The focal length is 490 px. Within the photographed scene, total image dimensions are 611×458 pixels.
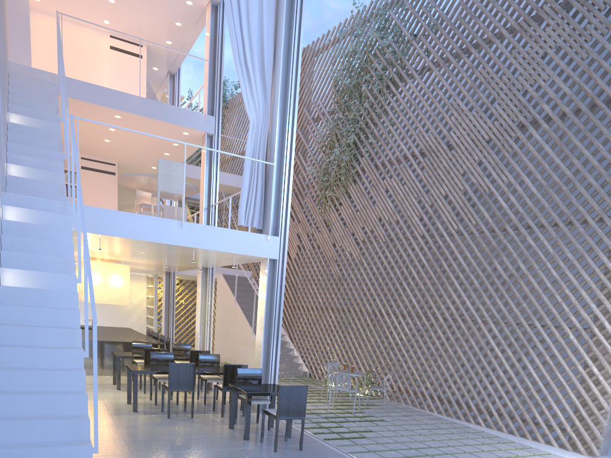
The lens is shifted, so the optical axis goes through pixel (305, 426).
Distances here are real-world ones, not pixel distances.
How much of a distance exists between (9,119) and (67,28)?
2625 millimetres

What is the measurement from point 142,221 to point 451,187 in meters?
2.82

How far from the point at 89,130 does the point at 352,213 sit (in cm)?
299

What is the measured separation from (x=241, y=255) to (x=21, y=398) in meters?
2.14

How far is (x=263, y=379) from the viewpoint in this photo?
13.4ft

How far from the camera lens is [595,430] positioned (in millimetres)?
3570

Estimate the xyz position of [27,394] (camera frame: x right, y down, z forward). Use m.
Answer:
(-1.22, -0.14, 2.16)

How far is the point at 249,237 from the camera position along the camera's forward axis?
3.67m

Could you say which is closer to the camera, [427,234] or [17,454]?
[17,454]

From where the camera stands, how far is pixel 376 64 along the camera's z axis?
5185 mm

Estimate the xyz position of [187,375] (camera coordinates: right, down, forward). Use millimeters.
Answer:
(-867, -373, 3595)

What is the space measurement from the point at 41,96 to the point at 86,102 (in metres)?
0.54

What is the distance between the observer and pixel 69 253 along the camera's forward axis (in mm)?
2876

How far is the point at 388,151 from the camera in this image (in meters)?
5.11

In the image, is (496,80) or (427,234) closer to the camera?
(496,80)

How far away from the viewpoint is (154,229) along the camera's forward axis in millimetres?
3363

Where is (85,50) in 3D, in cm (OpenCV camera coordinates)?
(-247, -422, 552)

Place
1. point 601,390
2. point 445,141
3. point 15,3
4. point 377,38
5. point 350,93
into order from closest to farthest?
point 601,390 → point 15,3 → point 377,38 → point 350,93 → point 445,141

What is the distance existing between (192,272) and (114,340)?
2.41m

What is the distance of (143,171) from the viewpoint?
685 centimetres

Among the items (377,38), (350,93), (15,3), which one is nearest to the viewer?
(15,3)

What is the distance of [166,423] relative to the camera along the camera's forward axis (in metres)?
3.46

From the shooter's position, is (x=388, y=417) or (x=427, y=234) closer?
(x=388, y=417)
